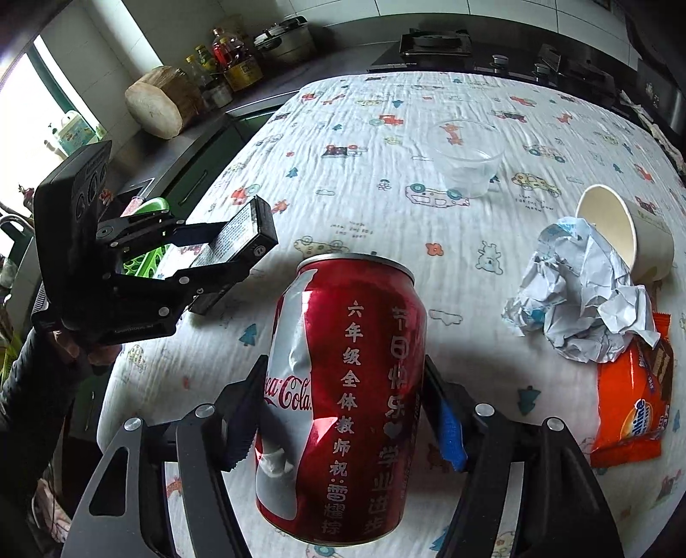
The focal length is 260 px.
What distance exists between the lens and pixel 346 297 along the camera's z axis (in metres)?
0.089

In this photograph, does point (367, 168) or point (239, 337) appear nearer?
point (239, 337)

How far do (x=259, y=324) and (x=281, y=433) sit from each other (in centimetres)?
12.5

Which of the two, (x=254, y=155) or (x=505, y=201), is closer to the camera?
(x=505, y=201)

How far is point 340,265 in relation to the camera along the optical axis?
0.097m

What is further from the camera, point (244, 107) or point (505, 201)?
point (244, 107)

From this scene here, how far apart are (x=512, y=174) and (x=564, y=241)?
0.406ft

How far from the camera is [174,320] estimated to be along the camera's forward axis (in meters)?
0.133

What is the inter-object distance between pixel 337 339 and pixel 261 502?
2.94 inches

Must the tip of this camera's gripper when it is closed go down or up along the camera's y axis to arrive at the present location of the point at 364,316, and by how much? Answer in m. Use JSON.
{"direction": "up", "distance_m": 0.028}

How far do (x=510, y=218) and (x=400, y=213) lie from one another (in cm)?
9.2

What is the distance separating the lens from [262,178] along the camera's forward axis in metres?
0.293

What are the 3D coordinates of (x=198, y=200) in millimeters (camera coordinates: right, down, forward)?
(-404, -258, 633)

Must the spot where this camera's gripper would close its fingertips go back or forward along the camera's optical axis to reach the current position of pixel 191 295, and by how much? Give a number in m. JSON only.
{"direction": "forward", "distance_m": 0.020}

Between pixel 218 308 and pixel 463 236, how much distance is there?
211mm

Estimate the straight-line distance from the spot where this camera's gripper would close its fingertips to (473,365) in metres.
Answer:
0.078

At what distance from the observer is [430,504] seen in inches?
4.25

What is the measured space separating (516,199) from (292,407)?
224mm

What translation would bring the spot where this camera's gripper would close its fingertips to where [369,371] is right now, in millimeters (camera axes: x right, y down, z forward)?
(8, -11, -47)

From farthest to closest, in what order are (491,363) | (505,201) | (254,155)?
1. (254,155)
2. (505,201)
3. (491,363)

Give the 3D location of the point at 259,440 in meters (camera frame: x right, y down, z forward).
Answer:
(-0.032, 0.058, 0.088)

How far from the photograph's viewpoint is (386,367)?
0.276ft

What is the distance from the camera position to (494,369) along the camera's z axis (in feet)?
0.437

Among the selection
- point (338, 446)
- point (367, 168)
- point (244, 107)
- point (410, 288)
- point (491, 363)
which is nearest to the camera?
point (338, 446)

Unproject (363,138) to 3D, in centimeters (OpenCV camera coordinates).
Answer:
(2.5, -18.1, 27.3)

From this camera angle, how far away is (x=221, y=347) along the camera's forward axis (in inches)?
7.77

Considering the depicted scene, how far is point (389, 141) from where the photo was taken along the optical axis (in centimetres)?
25.7
